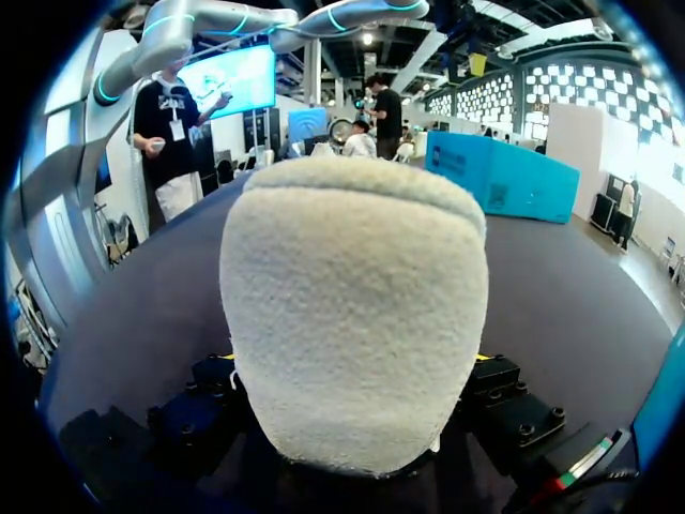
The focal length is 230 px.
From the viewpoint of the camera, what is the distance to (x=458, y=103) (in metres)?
5.198

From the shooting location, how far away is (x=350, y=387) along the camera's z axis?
47 mm

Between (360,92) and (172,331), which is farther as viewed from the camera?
(360,92)

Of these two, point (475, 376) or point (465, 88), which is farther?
point (465, 88)

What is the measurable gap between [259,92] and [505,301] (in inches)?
80.85

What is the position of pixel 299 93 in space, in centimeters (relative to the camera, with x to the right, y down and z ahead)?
(-135.7, -393.3, 402.0)

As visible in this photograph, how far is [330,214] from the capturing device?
4.4cm

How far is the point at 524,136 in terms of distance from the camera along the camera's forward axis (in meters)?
3.854

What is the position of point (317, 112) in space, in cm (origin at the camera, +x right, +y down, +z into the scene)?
(-54.3, -202.4, 251.8)

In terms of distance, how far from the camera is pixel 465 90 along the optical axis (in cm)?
477.7

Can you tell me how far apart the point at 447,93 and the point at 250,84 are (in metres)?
6.627

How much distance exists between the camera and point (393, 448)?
49 mm

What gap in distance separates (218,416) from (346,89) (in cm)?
702.1

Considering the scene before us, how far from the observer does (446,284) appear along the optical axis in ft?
0.147

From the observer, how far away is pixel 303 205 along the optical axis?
44 mm

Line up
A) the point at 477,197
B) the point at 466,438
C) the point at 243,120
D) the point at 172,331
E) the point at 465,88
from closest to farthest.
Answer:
the point at 466,438 → the point at 172,331 → the point at 477,197 → the point at 243,120 → the point at 465,88

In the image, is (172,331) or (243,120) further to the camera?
(243,120)

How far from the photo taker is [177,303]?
0.552 feet

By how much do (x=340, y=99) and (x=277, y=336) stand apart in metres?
6.473

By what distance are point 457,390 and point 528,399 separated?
0.099 feet

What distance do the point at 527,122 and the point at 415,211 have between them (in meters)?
6.582

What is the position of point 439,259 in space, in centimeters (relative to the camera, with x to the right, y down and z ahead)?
(1.7, -0.1, 4.4)

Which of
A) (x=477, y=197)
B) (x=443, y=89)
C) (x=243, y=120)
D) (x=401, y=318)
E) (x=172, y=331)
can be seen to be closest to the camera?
(x=401, y=318)
